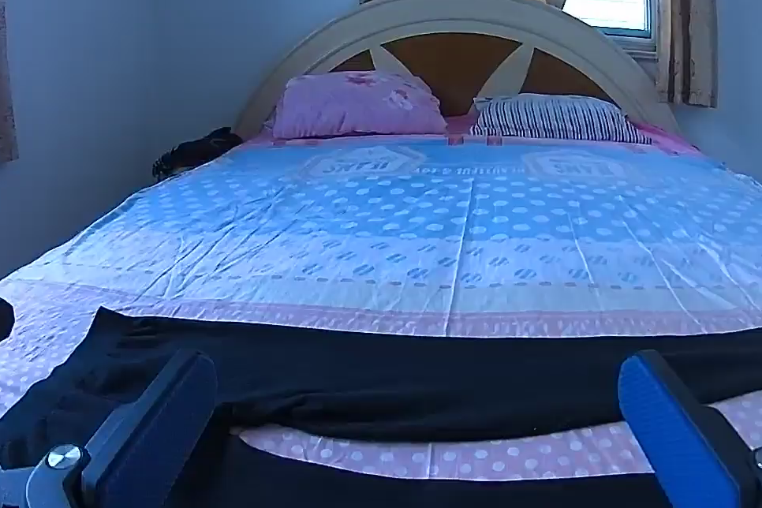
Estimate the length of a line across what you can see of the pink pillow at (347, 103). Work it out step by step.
Physical span ≈ 55.5 cm
Endpoints: (278, 106), (437, 101)
Apparent span = √((437 − 278)² + (106 − 101)²) = 159 px
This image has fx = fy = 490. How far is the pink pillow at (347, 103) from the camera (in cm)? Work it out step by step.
Depth = focal length × physical span / apparent span = 490 × 55.5 / 159 = 171.0 cm
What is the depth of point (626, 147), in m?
1.473
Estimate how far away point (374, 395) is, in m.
0.416
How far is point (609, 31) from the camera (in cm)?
190.7
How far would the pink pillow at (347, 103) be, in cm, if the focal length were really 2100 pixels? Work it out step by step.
Depth = focal length × physical span / apparent span = 2100 × 55.5 / 159 = 733.0 cm
